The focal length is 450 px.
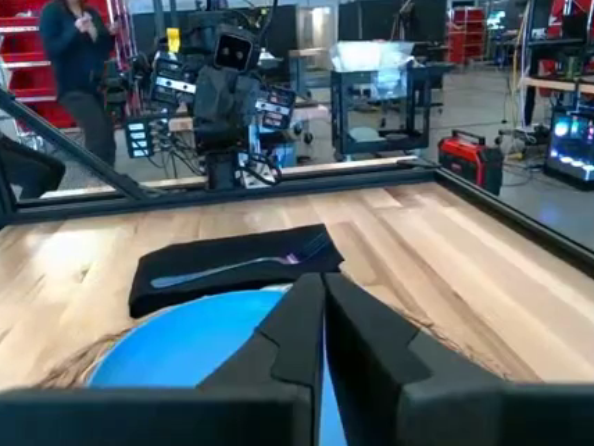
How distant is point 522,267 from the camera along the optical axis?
0.488 meters

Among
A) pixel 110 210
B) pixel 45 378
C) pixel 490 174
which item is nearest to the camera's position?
pixel 45 378

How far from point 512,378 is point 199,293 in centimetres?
28.6

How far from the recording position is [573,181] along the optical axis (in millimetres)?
3383

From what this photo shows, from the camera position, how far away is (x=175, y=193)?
739 millimetres

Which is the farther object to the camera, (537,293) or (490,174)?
(490,174)

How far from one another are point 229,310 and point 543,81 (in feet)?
12.356

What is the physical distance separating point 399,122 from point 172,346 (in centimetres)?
435.6

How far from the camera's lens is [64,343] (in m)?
0.399

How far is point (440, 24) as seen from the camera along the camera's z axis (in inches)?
166.22

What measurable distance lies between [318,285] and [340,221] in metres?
0.547

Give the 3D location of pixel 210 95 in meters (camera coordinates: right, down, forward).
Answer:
(-0.111, -0.162, 0.566)

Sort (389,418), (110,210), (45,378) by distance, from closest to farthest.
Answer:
(389,418) → (45,378) → (110,210)

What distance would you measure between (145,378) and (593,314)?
1.249ft

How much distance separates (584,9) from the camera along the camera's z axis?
11.890ft

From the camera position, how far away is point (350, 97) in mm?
4045

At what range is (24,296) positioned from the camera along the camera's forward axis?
1.600ft

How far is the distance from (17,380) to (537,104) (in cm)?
483.8

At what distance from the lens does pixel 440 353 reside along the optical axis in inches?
2.67

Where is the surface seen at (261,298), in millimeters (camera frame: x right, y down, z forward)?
(-30, 63, 376)

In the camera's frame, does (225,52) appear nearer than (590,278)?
No

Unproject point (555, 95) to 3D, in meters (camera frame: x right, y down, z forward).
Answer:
(2.102, -1.039, 3.702)

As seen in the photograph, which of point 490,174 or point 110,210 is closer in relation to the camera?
point 110,210
